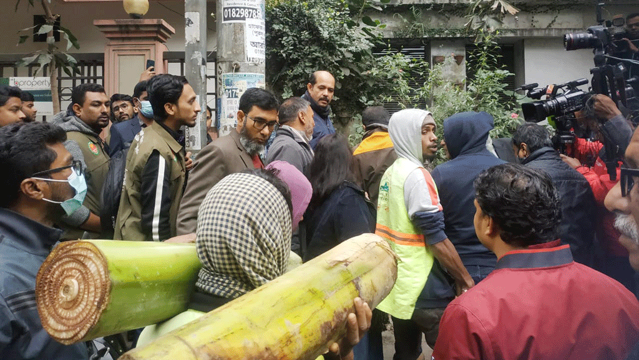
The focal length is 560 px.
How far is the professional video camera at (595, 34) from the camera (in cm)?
338.7
